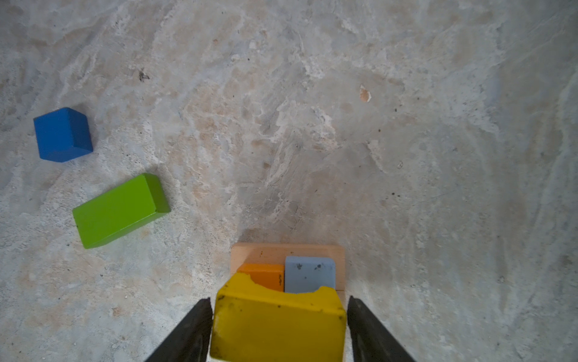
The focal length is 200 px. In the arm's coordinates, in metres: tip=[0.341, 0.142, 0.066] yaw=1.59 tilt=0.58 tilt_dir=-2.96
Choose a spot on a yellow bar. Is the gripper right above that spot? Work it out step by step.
Yellow bar: at (279, 326)
Where the gripper would land: (276, 310)
Error right in the image ~ 0.002 m
Error up in the image ~ 0.002 m
Image right, in the arm's axes = (cos(yaw), sin(yaw)) = (cos(1.59), sin(1.59)) = (-0.019, 1.000)
Image up, in the arm's axes = (-sin(yaw), cos(yaw)) = (-1.000, -0.019)
Move = error right * image right + error up * image up = 0.002 * (-0.019, 1.000) + 0.002 * (-1.000, -0.019) = (-0.002, 0.002) m
Target = tip + move = (0.341, 0.142) + (-0.002, 0.002) = (0.339, 0.144) m
Distance to move = sqrt((-0.002)**2 + 0.002**2) = 0.003 m
Lined up (within 0.02 m)? 0.003 < 0.02, so yes
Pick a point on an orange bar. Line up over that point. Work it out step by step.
Orange bar: at (262, 275)
Where the gripper would land: (276, 310)
Error right in the image ~ -0.012 m
Error up in the image ~ 0.009 m
Image right, in the arm's axes = (cos(yaw), sin(yaw)) = (cos(1.59), sin(1.59)) = (-0.019, 1.000)
Image up, in the arm's axes = (-sin(yaw), cos(yaw)) = (-1.000, -0.019)
Move = error right * image right + error up * image up = -0.012 * (-0.019, 1.000) + 0.009 * (-1.000, -0.019) = (-0.009, -0.012) m
Target = tip + move = (0.341, 0.142) + (-0.009, -0.012) = (0.332, 0.130) m
Distance to move = sqrt((-0.009)**2 + (-0.012)**2) = 0.015 m
Lined up already (within 0.02 m)? 0.015 < 0.02, so yes
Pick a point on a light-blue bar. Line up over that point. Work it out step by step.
Light-blue bar: at (309, 273)
Where the gripper would land: (276, 310)
Error right in the image ~ 0.016 m
Error up in the image ~ 0.011 m
Image right, in the arm's axes = (cos(yaw), sin(yaw)) = (cos(1.59), sin(1.59)) = (-0.019, 1.000)
Image up, in the arm's axes = (-sin(yaw), cos(yaw)) = (-1.000, -0.019)
Move = error right * image right + error up * image up = 0.016 * (-0.019, 1.000) + 0.011 * (-1.000, -0.019) = (-0.011, 0.016) m
Target = tip + move = (0.341, 0.142) + (-0.011, 0.016) = (0.330, 0.158) m
Distance to move = sqrt((-0.011)**2 + 0.016**2) = 0.019 m
Lined up already (within 0.02 m)? 0.019 < 0.02, so yes
